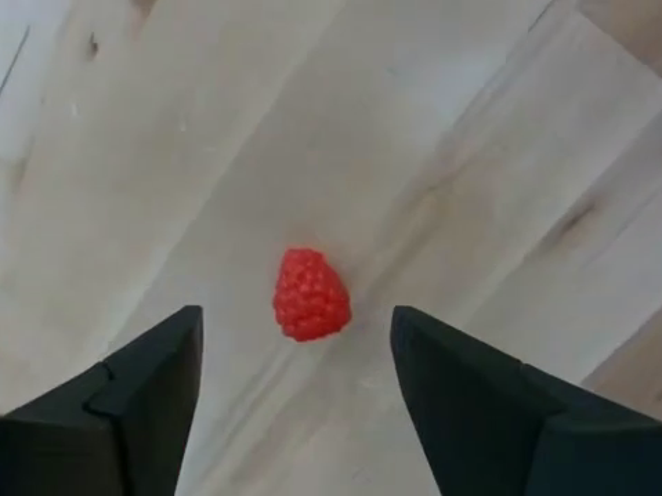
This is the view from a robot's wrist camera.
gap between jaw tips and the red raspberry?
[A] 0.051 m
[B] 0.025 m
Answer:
B
